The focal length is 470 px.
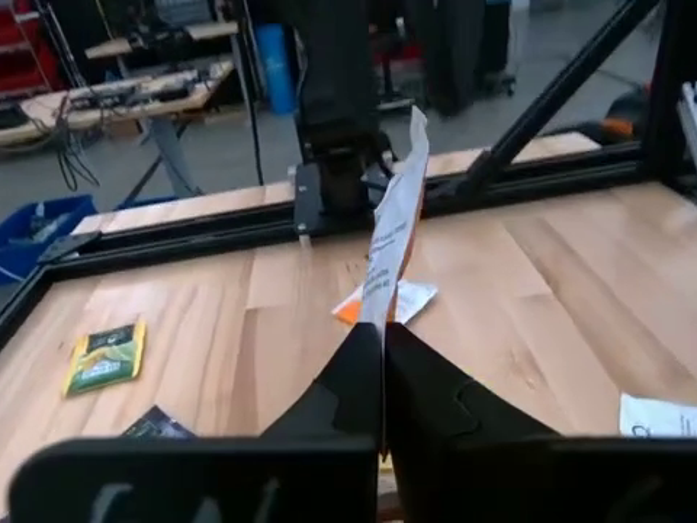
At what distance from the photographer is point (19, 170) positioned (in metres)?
3.462

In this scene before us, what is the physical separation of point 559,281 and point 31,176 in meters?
3.872

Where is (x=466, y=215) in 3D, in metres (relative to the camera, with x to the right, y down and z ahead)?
(0.135, -0.052, 0.541)

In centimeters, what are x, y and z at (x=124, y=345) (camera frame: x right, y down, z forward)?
(-20.7, 7.7, 42.7)

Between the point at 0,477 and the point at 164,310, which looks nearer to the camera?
the point at 0,477

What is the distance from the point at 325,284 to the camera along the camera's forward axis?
47.0 centimetres

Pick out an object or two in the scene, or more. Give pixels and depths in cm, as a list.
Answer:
- orange-and-white tea sachet [395,218]: 12.2 cm

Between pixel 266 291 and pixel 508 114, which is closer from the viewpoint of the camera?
pixel 266 291

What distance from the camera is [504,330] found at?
1.245ft

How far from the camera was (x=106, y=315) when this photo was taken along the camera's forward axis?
18.77 inches

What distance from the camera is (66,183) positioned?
10.099ft

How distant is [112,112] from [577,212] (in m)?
1.619

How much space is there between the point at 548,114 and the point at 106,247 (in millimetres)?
539

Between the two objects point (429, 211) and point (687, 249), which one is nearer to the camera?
point (687, 249)

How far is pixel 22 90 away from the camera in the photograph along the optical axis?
3.557 m

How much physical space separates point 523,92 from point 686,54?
10.543ft

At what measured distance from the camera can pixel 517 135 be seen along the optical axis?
50.5 centimetres

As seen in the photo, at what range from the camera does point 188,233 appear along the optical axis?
585 millimetres
